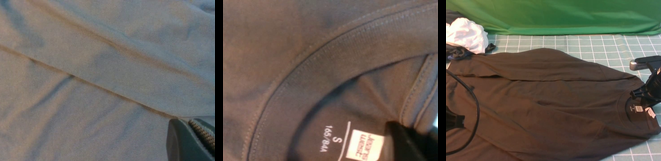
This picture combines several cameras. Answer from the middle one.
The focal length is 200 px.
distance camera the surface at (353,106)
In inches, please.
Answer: About 4.5 in from the camera.
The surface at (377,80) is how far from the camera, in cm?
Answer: 10.8 cm, roughly.
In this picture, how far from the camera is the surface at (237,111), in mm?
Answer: The camera is 119 mm from the surface at (237,111).
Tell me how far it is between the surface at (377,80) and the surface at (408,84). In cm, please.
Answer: Around 1.6 cm.
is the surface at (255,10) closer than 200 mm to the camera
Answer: Yes.
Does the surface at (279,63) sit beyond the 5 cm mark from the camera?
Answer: Yes.
